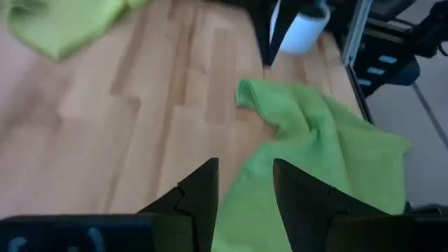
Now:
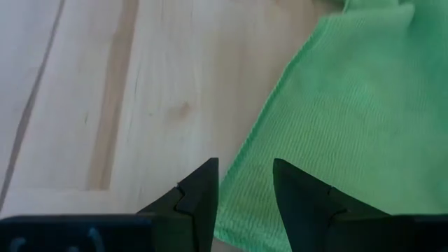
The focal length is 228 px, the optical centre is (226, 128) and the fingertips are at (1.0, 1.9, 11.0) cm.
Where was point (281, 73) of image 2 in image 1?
[240, 171]
